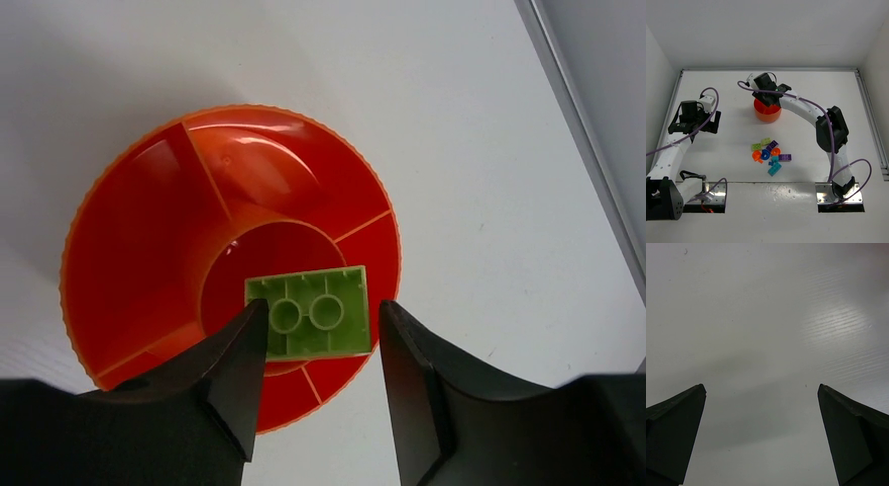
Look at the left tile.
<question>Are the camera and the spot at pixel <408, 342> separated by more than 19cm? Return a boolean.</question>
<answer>false</answer>
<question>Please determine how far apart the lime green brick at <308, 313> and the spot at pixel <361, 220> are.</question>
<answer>approximately 7.5cm</answer>
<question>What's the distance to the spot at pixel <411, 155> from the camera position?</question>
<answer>approximately 31.0cm</answer>
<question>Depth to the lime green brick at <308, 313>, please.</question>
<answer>approximately 13.9cm</answer>
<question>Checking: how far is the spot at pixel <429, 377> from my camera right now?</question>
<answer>approximately 7.8cm</answer>
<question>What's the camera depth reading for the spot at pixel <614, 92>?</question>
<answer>approximately 39.2cm</answer>
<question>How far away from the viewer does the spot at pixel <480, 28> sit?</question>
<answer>approximately 31.8cm</answer>
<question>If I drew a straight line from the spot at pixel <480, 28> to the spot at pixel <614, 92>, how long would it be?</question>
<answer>approximately 18.0cm</answer>
